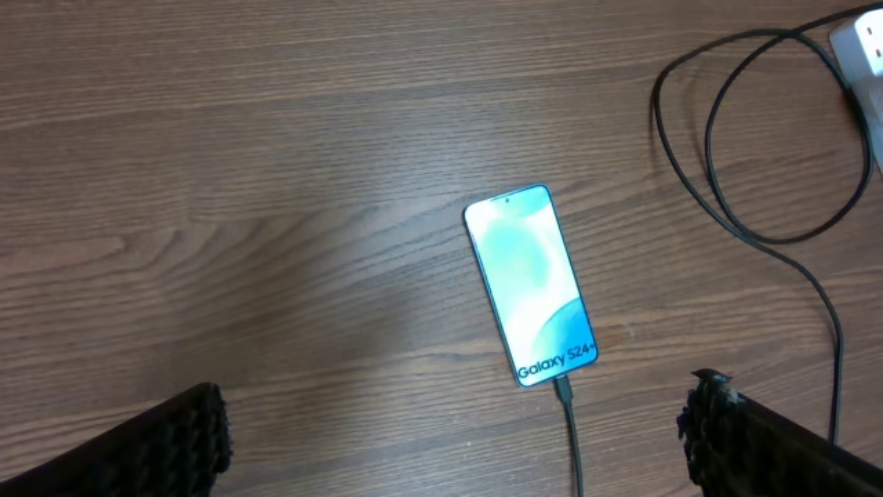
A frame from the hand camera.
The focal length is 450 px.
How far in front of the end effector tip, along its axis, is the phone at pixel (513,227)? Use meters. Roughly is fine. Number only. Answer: 0.27
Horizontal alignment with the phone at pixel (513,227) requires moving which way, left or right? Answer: right
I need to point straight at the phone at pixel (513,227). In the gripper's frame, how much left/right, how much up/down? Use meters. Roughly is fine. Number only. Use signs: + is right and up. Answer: 0.06, -0.07
